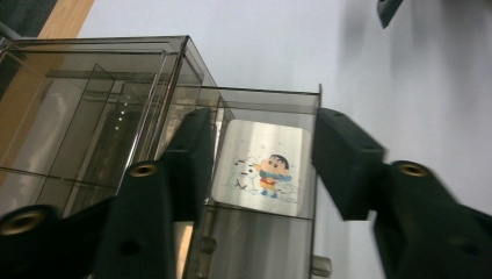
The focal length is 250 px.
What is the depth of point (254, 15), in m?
0.27
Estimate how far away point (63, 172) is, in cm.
14.8
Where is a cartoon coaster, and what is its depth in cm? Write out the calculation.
Position in the image: (261, 166)
Edge pixels: (220, 158), (306, 174)
Span in pixels = sqrt((306 - 220)**2 + (174 - 158)**2) = 87 px
Physical span ~ 5.7 cm
Distance = focal length * physical span / span in pixels = 250 * 5.7 / 87 = 16.4 cm
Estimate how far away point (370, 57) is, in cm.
22.2
